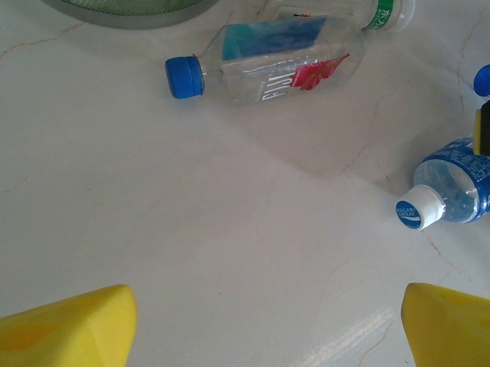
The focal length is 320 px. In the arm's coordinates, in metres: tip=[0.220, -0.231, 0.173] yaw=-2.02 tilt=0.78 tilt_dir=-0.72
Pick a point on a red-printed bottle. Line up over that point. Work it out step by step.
Red-printed bottle: at (279, 57)
Going straight down, the gripper lands at: (215, 289)
Error right in the image ~ 0.036 m
Error up in the image ~ 0.169 m
Image right, in the arm's axes = (cos(yaw), sin(yaw)) = (cos(-2.02), sin(-2.02)) = (-0.434, -0.901)
Image up, in the arm's axes = (-sin(yaw), cos(yaw)) = (0.901, -0.434)
Move = error right * image right + error up * image up = 0.036 * (-0.434, -0.901) + 0.169 * (0.901, -0.434) = (0.137, -0.106) m
New position = tip + move = (0.220, -0.231) + (0.137, -0.106) = (0.357, -0.337) m
Distance to move = sqrt(0.137**2 + (-0.106)**2) = 0.173 m
Already lined up (within 0.02 m)? 0.173 >= 0.02, so no
